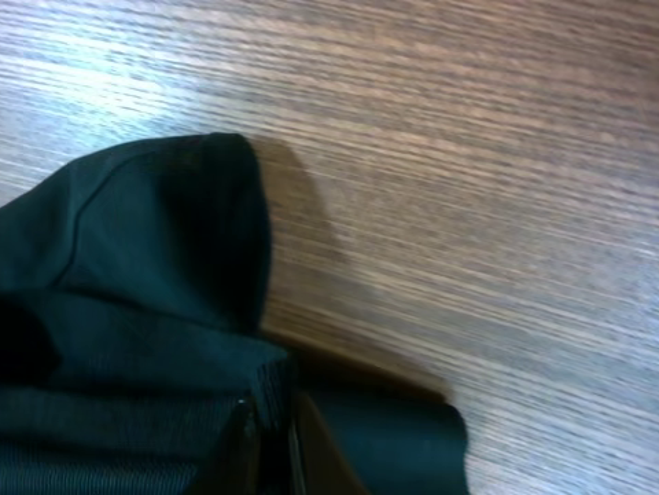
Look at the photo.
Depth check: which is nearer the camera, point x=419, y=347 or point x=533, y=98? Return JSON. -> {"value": "point x=533, y=98"}
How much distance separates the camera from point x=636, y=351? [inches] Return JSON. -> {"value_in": 6.0}
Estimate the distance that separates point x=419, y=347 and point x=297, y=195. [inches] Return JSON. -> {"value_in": 2.7}
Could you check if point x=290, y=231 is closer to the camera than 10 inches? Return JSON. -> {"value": true}
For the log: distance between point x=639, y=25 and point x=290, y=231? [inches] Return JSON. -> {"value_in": 4.6}
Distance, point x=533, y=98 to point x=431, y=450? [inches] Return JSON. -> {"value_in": 4.8}
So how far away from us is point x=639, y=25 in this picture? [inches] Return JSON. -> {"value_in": 5.2}
